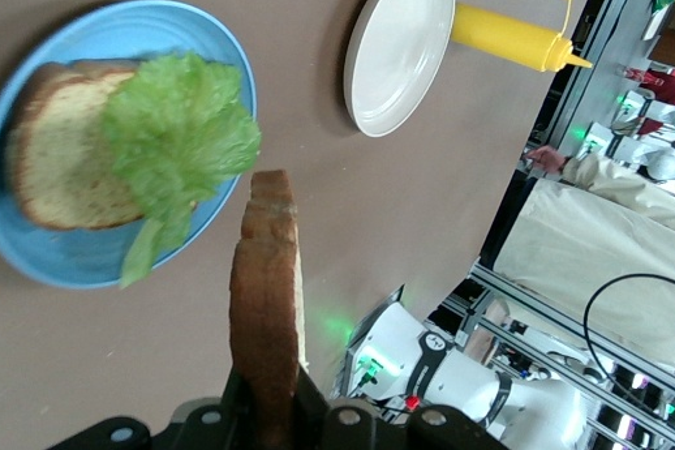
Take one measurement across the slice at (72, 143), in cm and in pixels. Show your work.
Actual size ≈ 10.4 cm
Opposite edges: (71, 66), (75, 229)
Size in pixels = √((75 − 71)² + (229 − 66)²) = 163 px
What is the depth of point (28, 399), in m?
0.386
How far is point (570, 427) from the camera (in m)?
0.874
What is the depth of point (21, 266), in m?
0.303
